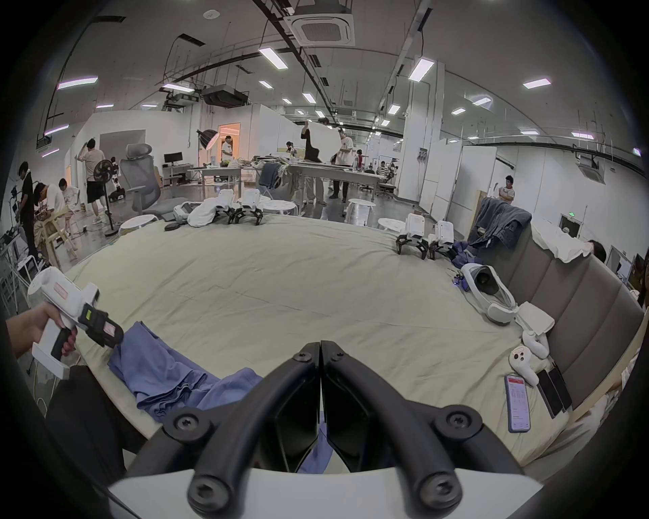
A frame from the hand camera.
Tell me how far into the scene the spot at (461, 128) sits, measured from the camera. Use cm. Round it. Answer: roughly 489 cm
